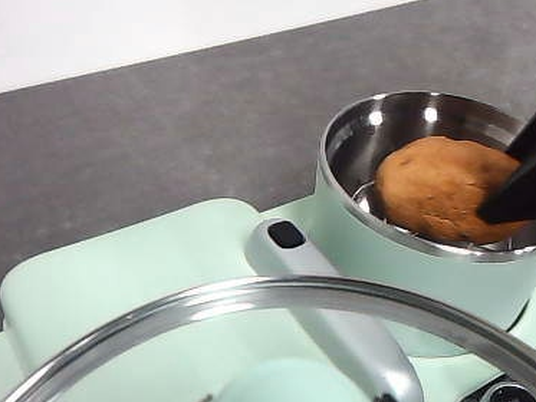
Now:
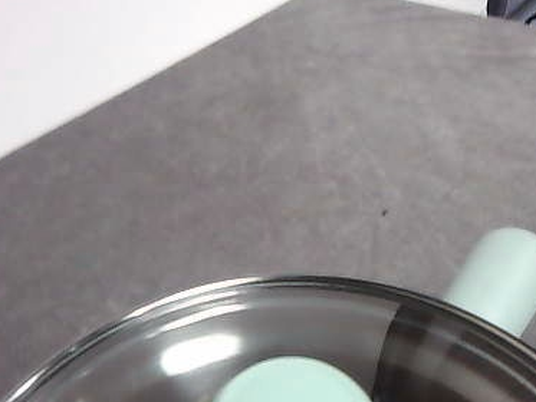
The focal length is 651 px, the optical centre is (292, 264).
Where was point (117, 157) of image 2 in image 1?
[374, 46]
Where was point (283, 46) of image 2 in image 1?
[510, 7]
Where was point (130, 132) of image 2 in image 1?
[386, 34]
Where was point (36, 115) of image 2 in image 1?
[332, 5]
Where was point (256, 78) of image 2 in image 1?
[482, 23]
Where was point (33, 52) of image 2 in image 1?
out of view
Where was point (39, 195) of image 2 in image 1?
[323, 55]
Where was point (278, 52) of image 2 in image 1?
[504, 10]
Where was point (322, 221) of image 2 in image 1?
hidden
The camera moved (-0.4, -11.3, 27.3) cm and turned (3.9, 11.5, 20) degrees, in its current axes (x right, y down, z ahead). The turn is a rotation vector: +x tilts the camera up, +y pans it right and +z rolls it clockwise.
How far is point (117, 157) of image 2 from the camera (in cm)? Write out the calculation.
In image 1: (374, 46)
Lens distortion: small
With the camera's turn undone = (374, 46) rotated by (-3.9, -11.5, -20) degrees = (174, 100)
Disparity in x = 174 - 117 = 57 px
Pixels from centre = 174 - 292 = -118 px
Depth = (focal length * move right - pixels from centre * move ahead) / disparity = (651 * (-0.4) - (-118) * 27.3) / 57 = (-260.4 - (-3221.4)) / 57 = 2961 / 57 = 51.9 cm
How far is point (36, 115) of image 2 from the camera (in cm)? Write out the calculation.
In image 1: (332, 5)
Lens distortion: small
With the camera's turn undone = (332, 5) rotated by (-3.9, -11.5, -20) degrees = (120, 74)
Disparity in x = 120 - 36 = 84 px
Pixels from centre = 120 - 292 = -172 px
Depth = (focal length * move right - pixels from centre * move ahead) / disparity = (651 * (-0.4) - (-172) * 27.3) / 84 = (-260.4 - (-4695.6)) / 84 = 4435.2 / 84 = 52.8 cm
